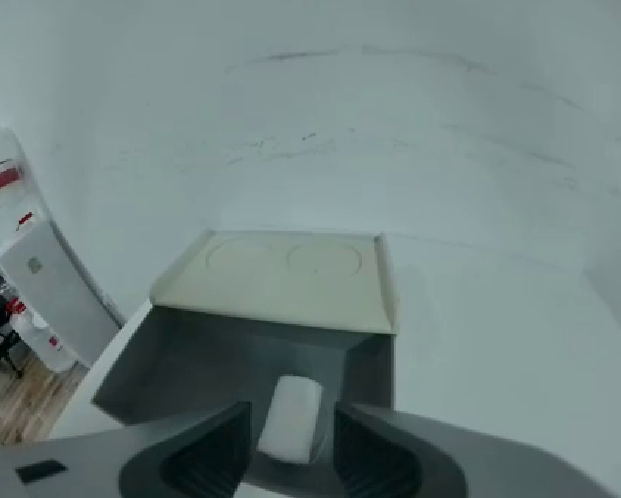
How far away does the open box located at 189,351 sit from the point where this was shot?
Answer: Depth: 19.7 cm.
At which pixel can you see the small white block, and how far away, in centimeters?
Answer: 295,413, 12.2 cm
